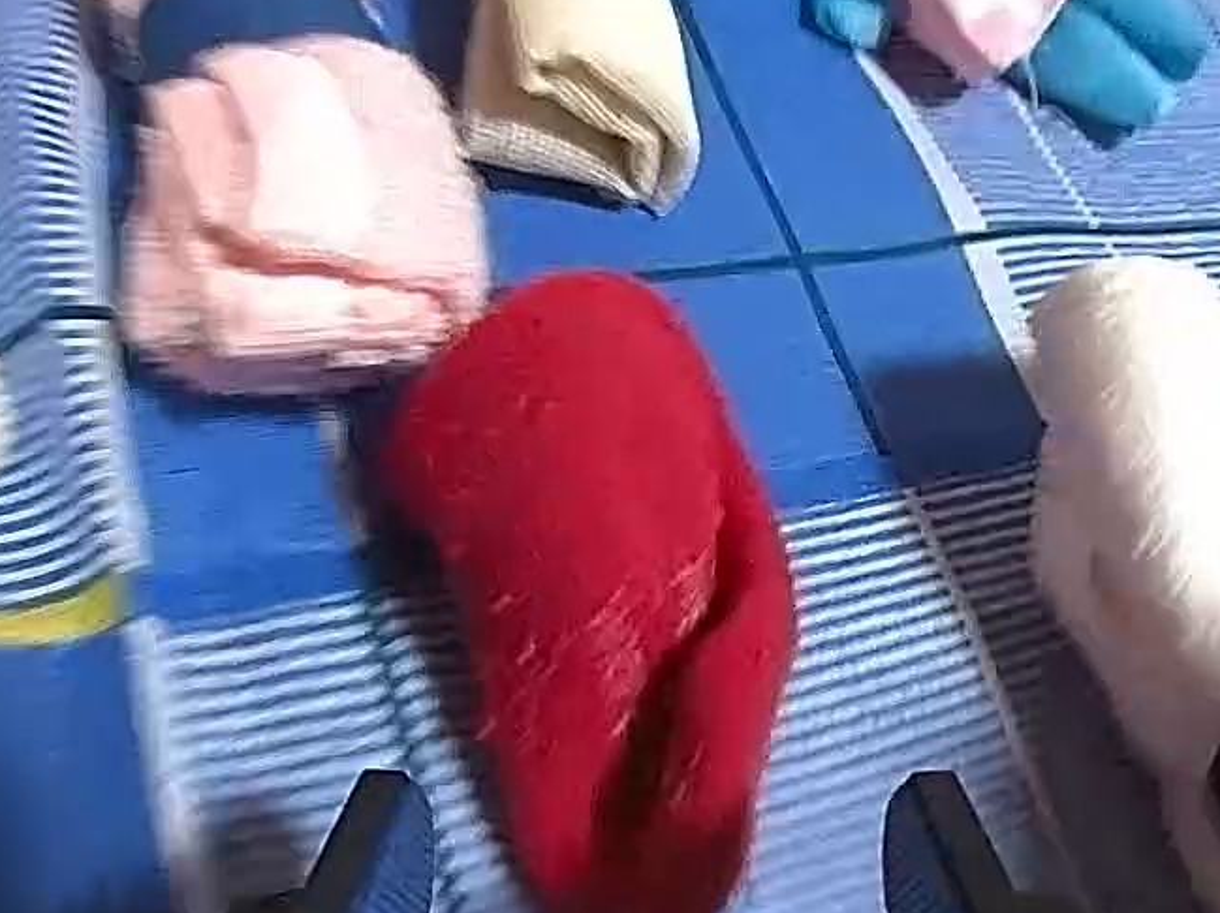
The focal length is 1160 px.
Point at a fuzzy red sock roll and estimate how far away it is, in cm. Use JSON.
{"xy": [608, 570], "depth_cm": 14.3}
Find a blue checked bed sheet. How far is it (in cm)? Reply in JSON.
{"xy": [1153, 194], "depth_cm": 26.1}
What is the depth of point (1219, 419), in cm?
16.9
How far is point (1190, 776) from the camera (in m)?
0.170
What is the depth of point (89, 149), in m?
0.181
